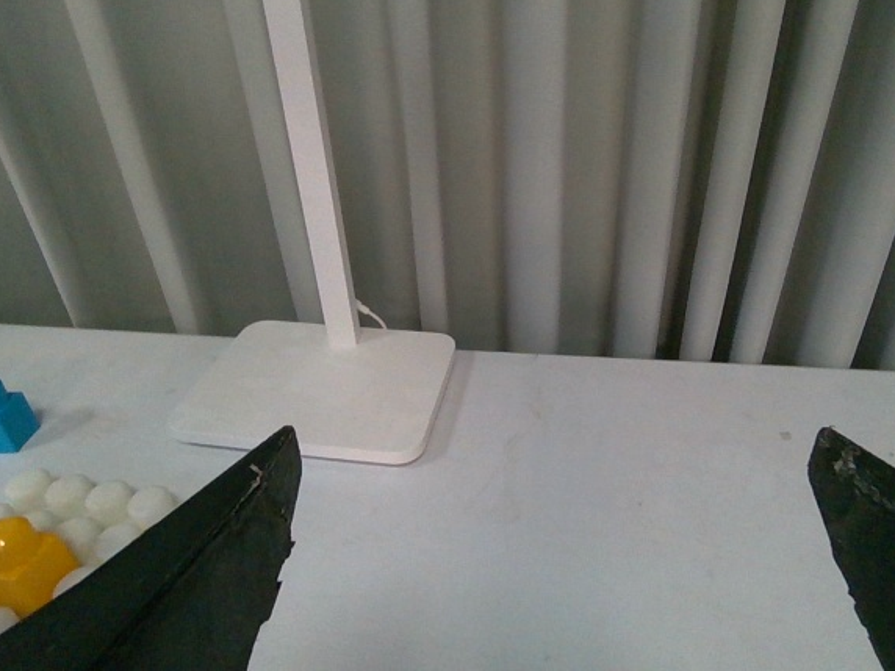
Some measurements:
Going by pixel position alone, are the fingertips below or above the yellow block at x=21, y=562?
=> above
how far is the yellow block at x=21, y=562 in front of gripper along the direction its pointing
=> 13.7 centimetres
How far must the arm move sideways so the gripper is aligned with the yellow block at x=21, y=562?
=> left 25.7 centimetres
